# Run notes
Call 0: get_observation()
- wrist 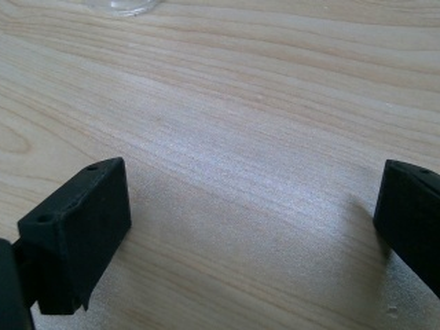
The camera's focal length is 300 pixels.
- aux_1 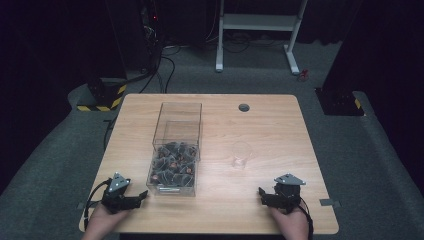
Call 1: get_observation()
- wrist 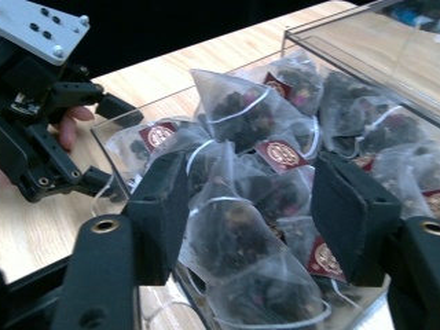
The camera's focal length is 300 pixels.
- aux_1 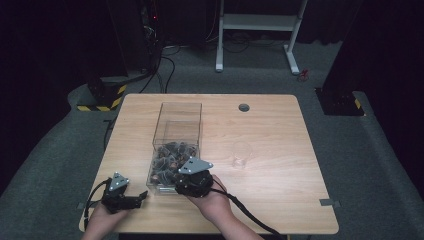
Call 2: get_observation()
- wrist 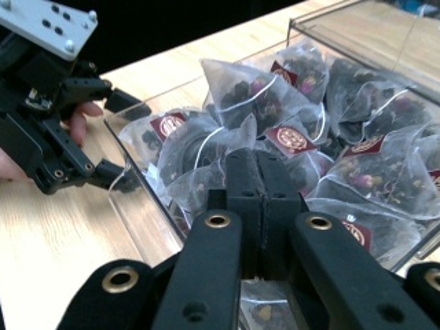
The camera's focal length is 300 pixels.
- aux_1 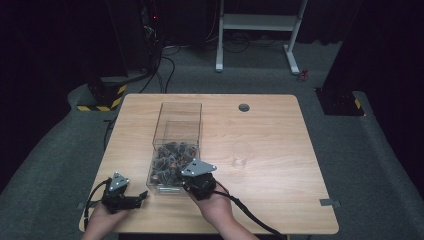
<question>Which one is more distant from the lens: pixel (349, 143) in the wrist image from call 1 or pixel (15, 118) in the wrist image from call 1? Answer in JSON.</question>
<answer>{"value": "pixel (15, 118) in the wrist image from call 1"}</answer>
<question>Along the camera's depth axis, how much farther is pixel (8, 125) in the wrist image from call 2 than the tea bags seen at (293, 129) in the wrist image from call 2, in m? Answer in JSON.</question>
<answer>{"value_m": 0.040}</answer>
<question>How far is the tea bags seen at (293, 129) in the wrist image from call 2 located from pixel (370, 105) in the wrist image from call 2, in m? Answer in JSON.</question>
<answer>{"value_m": 0.051}</answer>
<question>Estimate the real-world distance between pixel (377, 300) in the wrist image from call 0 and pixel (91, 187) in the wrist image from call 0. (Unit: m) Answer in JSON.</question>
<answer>{"value_m": 0.088}</answer>
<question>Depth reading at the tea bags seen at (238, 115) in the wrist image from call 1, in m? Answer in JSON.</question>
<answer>{"value_m": 0.155}</answer>
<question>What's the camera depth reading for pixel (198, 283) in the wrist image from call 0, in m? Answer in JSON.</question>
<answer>{"value_m": 0.093}</answer>
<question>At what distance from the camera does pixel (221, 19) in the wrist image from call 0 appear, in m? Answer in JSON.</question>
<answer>{"value_m": 0.146}</answer>
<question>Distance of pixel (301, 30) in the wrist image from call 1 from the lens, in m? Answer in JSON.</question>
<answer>{"value_m": 0.208}</answer>
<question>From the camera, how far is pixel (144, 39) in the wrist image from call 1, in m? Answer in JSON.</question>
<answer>{"value_m": 1.030}</answer>
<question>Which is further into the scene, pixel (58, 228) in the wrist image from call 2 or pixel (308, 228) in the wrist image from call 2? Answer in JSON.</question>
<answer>{"value": "pixel (58, 228) in the wrist image from call 2"}</answer>
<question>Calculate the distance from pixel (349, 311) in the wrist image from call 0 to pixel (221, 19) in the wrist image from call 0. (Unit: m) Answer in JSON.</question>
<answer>{"value_m": 0.134}</answer>
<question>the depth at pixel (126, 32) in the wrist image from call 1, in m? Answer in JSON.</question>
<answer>{"value_m": 0.980}</answer>
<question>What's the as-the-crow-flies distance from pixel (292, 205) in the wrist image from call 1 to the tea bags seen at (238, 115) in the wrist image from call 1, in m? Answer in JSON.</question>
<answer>{"value_m": 0.053}</answer>
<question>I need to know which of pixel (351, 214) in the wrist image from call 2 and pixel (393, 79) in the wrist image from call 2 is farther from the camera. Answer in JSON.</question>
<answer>{"value": "pixel (393, 79) in the wrist image from call 2"}</answer>
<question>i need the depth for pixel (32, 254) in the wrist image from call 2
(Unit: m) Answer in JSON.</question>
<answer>{"value_m": 0.220}</answer>
